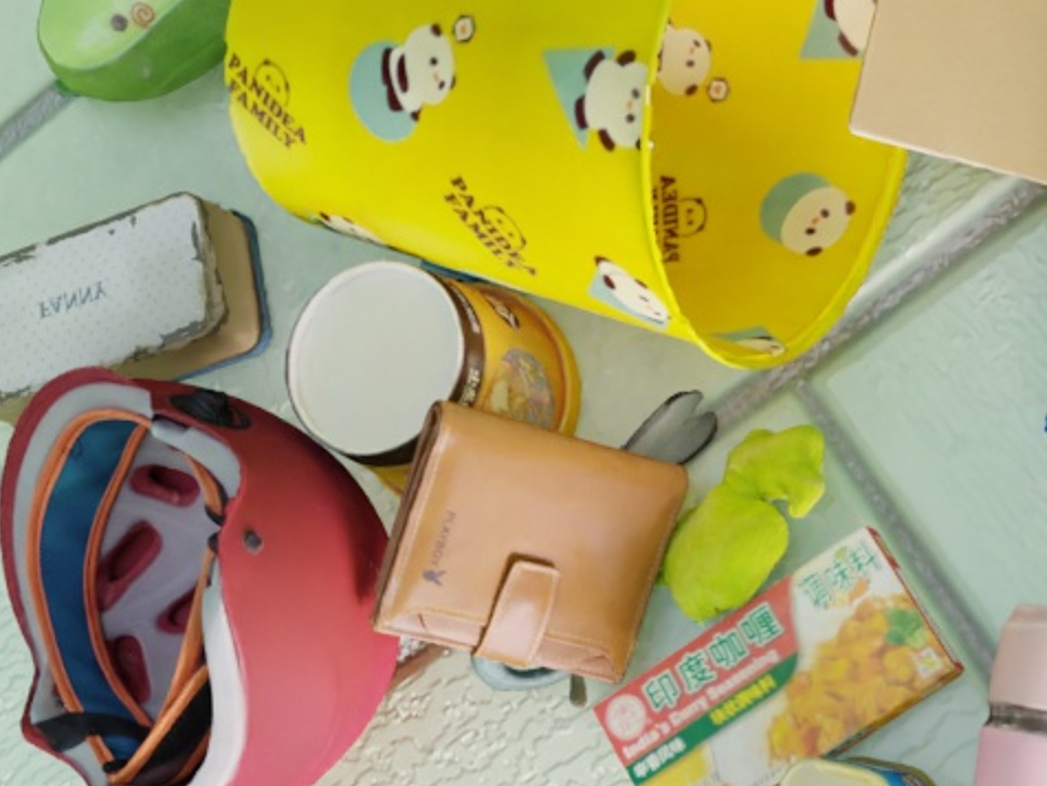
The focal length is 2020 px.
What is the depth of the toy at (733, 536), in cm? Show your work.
Endpoints: (813, 427), (681, 612)
Physical size ~ 10.5 cm
Apparent size = sqrt((813 - 681)**2 + (612 - 427)**2) = 227 px
Distance from the camera = focal length * physical size / apparent size = 2020 * 10.5 / 227 = 93.4 cm
